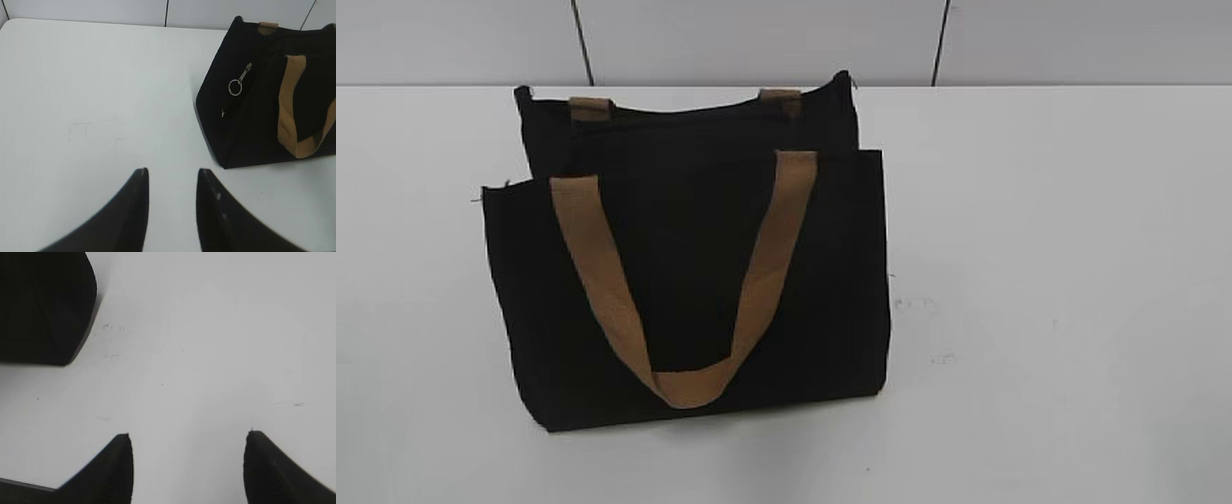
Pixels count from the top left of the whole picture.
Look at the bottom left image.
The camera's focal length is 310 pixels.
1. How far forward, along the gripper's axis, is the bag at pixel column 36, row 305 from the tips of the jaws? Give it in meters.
Approx. 0.218 m.
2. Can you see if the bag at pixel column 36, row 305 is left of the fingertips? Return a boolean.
True
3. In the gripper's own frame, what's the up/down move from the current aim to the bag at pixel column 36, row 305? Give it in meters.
Looks like 0.024 m up.
